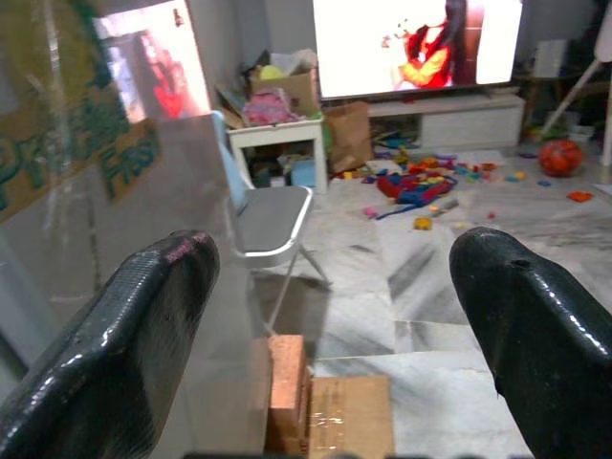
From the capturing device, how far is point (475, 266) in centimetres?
9.1

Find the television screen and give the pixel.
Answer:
(411, 43)

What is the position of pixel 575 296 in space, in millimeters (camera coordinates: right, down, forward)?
(46, 12, 66)

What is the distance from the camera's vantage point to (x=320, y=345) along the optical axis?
1.135 metres

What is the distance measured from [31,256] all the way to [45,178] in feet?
0.193

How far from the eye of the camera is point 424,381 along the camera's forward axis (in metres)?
1.002

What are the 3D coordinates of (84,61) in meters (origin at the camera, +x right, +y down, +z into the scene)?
(-0.191, -0.143, 0.328)

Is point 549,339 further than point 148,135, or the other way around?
point 148,135

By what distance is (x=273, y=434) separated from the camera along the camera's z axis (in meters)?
0.831

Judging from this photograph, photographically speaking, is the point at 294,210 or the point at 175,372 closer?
the point at 175,372

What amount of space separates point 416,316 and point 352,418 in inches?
15.49

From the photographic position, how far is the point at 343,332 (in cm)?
116.9

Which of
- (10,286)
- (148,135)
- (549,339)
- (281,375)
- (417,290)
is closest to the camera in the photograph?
(549,339)

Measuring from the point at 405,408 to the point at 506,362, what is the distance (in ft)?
3.198

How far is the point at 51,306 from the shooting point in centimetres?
27.1

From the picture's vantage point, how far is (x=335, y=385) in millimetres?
1012

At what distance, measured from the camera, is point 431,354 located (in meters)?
1.069

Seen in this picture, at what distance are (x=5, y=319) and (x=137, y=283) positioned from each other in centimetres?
24.0
